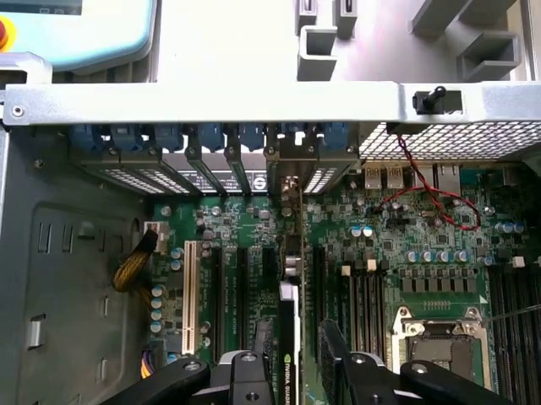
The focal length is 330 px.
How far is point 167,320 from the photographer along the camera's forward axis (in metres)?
0.266

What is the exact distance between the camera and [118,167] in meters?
0.180

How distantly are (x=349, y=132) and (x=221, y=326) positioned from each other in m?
0.183

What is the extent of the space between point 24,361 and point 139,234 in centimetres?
13.3

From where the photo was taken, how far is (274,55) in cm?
31.3

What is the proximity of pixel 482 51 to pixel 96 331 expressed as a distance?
0.373m

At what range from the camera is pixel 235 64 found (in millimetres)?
312

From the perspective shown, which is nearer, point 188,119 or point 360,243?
point 188,119

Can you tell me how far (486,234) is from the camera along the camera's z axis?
276mm

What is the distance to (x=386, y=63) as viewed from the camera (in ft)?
1.013

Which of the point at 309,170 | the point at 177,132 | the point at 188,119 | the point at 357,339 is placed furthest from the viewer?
the point at 357,339

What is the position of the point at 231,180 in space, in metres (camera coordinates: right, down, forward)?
(-0.029, -0.020, 0.247)

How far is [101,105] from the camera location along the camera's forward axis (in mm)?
131

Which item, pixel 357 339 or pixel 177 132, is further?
pixel 357 339

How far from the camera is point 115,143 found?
6.34 inches

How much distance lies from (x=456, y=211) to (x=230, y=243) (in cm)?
19.2

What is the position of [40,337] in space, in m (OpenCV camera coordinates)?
(-0.105, 0.060, 0.150)

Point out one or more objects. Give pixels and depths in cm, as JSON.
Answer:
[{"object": "motherboard", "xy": [423, 245], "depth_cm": 27.5}, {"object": "gpu", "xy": [289, 329], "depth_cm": 20.1}]
